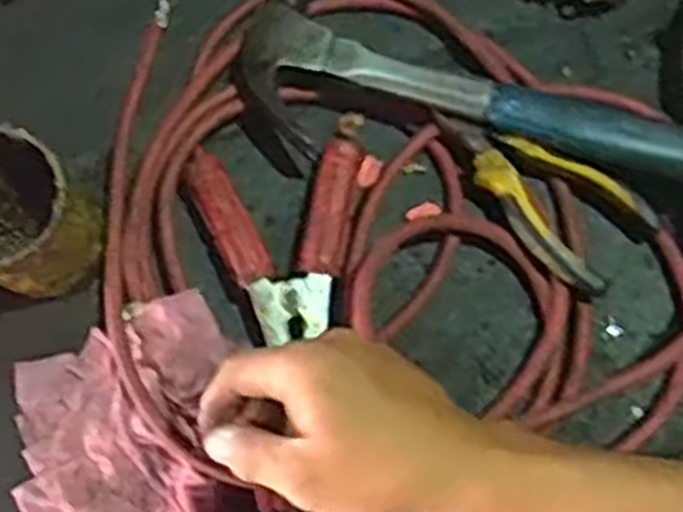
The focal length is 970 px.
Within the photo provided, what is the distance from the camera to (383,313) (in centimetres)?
62.1

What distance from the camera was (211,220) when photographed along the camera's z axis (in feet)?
1.96

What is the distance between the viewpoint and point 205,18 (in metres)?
0.66

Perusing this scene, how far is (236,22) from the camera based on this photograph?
63.1 cm

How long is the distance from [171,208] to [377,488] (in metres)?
0.26

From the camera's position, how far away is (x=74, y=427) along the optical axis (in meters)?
0.59

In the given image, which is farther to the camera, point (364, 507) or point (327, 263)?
point (327, 263)

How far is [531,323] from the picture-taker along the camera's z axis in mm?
614

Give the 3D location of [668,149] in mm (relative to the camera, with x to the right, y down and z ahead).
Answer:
(194, -63, 577)

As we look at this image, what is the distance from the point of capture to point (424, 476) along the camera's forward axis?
416mm

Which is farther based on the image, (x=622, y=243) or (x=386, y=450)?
(x=622, y=243)

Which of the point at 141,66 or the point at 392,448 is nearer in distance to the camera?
the point at 392,448

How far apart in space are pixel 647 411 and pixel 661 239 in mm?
107

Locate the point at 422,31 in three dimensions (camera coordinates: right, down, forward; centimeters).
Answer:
(5.4, -15.1, 65.3)

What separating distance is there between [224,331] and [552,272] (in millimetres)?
207

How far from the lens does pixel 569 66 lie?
66.3 centimetres

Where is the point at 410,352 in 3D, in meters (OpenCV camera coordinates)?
(0.043, 0.060, 0.604)

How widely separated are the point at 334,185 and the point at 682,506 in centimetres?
28.9

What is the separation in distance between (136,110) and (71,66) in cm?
6.2

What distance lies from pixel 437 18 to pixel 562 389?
256 millimetres

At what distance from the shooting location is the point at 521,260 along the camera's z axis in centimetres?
61.0
